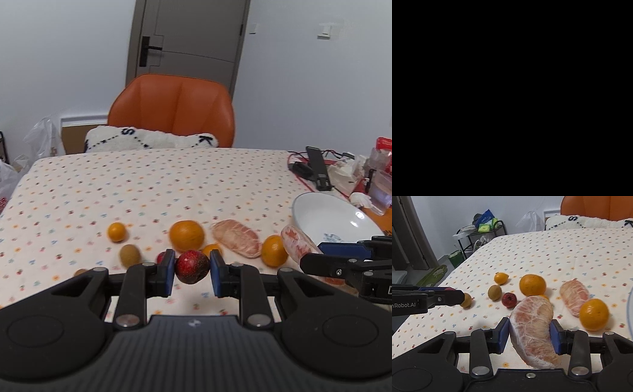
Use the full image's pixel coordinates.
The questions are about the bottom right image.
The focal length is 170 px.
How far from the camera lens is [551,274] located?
320 millimetres

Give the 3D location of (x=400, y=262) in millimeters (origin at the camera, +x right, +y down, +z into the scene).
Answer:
(-2492, -632, 3089)

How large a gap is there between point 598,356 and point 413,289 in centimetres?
23.7

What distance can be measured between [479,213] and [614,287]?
2.067m

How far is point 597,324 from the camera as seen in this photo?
17.9cm

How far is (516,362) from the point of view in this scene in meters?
0.198

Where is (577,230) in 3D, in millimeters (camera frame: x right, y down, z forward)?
(193, -192, 461)

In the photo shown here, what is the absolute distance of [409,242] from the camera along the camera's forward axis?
256.4 cm

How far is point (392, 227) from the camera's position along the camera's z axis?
259.7cm

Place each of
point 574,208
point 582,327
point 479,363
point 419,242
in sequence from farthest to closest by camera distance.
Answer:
point 419,242, point 574,208, point 582,327, point 479,363

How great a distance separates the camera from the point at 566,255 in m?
0.359

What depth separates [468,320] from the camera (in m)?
0.286

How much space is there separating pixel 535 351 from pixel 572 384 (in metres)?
0.064

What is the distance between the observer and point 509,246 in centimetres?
49.4

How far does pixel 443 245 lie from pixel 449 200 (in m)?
0.836

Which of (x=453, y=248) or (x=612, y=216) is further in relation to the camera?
(x=453, y=248)

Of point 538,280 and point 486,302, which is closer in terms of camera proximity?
point 538,280

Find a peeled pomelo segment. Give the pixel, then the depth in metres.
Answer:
(534, 331), 0.124 metres
